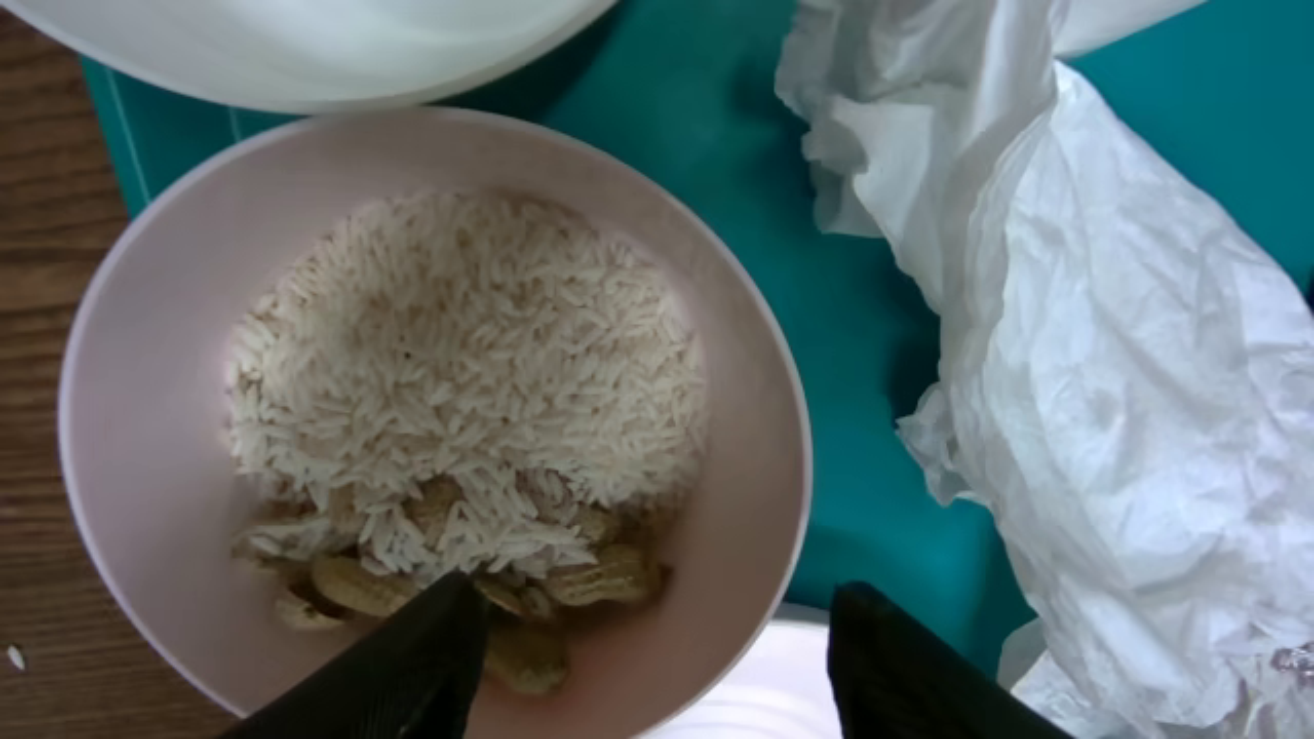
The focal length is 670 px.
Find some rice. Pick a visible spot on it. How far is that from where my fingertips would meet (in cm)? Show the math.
Where the fingertips would meet: at (652, 608), depth ≈ 9.5 cm
Rice: at (467, 347), depth ≈ 13.1 cm
Forward = object depth - fingertip depth = 13.1 - 9.5 = 3.6 cm
Right of the fingertips ≈ -3.7 cm
Down from the fingertips ≈ -3.8 cm
Straight-line distance = √(forward² + right² + down²) = √(3.6² + (-3.7)² + (-3.8)²) = 6.4 cm
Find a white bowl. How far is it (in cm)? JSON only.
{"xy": [413, 42], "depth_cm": 12.8}
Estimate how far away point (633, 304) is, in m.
0.137
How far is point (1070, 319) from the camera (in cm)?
10.3
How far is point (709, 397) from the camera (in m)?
0.139
